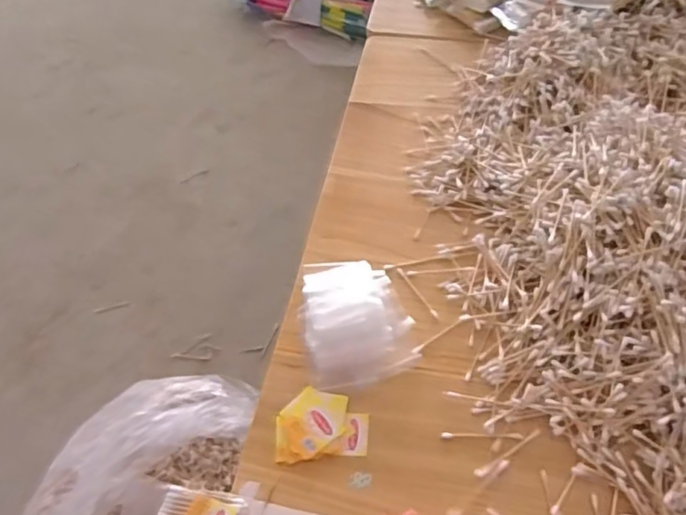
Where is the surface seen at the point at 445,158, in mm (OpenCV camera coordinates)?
(119, -114, 650)

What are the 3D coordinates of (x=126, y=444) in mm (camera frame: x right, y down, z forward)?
(-315, 272, 818)

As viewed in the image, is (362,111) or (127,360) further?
(127,360)

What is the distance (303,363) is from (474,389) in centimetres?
16.1

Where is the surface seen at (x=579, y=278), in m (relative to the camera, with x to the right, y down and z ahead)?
(0.215, 0.019, 0.509)

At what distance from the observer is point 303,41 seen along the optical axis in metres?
1.660

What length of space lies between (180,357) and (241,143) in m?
0.633

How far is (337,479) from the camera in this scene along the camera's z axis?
19.18 inches

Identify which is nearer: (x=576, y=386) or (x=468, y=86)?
(x=576, y=386)

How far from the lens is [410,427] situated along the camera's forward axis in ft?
1.651

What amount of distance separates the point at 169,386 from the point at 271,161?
29.22 inches

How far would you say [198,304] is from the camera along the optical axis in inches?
44.55

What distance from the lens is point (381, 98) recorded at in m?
0.718

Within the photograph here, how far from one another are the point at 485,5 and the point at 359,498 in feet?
2.087

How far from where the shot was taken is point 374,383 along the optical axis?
0.525 m

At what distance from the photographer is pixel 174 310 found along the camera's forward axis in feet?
3.718

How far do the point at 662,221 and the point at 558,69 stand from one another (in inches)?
9.51

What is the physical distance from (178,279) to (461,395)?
78.0 centimetres

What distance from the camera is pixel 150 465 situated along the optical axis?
0.840 metres

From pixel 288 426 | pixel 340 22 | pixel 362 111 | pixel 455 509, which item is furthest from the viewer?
pixel 340 22

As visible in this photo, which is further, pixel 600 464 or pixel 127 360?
pixel 127 360

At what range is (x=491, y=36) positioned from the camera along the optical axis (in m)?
0.749

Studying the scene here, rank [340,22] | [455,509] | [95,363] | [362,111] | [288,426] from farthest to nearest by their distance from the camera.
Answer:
[340,22]
[95,363]
[362,111]
[288,426]
[455,509]
